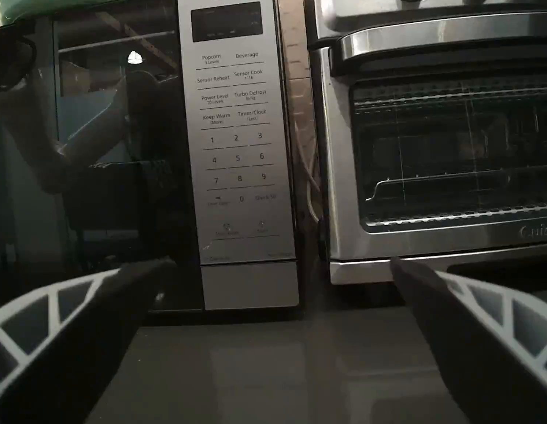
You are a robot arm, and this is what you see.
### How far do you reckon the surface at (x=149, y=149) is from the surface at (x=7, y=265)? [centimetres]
around 19.7 cm

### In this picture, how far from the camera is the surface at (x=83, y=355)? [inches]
around 3.0 in

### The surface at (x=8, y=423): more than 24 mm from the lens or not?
yes

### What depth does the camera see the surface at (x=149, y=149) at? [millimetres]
around 309 mm

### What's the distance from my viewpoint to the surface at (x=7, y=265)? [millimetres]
around 338 mm

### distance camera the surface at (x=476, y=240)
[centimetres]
around 29.1 cm

